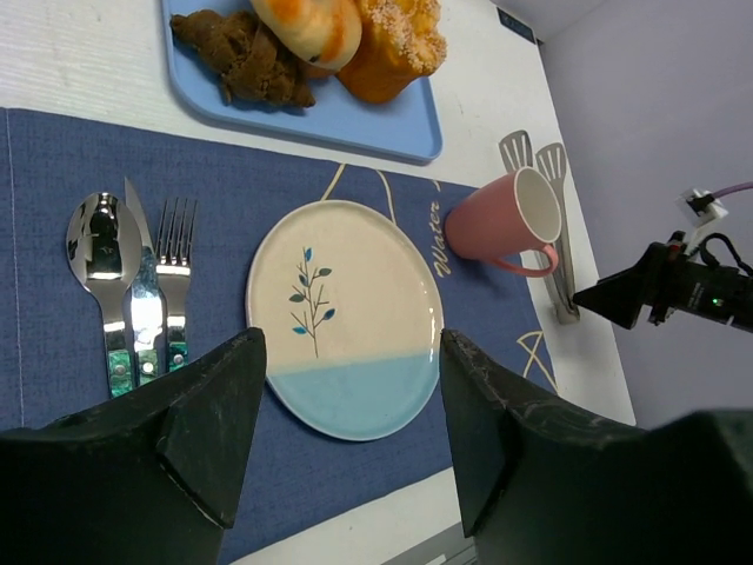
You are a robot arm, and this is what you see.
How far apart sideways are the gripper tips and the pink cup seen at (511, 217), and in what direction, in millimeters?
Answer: right 142mm
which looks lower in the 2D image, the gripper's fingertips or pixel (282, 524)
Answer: pixel (282, 524)
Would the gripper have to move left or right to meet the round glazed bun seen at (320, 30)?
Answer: left
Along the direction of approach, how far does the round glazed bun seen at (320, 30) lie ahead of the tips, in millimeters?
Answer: 299mm
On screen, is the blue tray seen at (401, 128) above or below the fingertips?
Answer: above
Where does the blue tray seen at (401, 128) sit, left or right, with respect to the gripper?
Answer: right
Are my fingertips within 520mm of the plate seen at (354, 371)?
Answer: yes
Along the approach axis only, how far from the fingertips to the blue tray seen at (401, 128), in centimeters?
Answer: 38.1cm
